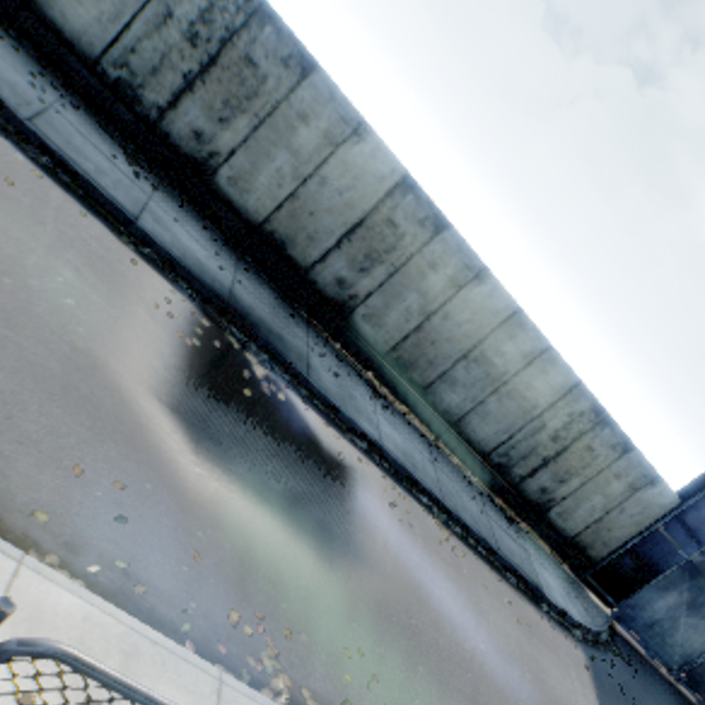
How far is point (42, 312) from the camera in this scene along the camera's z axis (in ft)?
29.9

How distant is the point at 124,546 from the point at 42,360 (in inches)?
91.7

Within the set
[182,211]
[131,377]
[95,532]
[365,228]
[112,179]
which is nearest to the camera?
[95,532]

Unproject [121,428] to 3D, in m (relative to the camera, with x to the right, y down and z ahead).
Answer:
(-2.45, 0.89, 8.63)

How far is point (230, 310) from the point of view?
13.3 meters

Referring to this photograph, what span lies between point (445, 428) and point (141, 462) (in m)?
10.4

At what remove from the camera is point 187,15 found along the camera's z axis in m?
14.5

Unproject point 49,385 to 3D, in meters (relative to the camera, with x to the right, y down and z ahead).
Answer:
(-3.01, 0.40, 8.21)

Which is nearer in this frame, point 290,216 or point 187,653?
point 187,653

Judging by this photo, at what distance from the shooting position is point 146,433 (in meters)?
8.93

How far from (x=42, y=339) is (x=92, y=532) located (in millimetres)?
2586

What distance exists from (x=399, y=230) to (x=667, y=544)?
11142mm

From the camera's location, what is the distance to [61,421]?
792 centimetres

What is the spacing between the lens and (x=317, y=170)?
15.5 meters

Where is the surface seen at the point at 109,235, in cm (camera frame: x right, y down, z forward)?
(-345, -157, 1213)

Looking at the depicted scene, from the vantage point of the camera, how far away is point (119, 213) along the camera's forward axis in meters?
12.7

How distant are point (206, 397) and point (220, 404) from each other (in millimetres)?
268

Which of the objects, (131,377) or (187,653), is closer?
(187,653)

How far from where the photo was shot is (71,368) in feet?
28.7

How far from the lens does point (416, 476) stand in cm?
1488

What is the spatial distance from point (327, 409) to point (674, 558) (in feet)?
38.5

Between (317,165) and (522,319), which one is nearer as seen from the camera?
(317,165)

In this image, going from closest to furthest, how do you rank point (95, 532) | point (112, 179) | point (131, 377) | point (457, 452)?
point (95, 532) → point (131, 377) → point (112, 179) → point (457, 452)
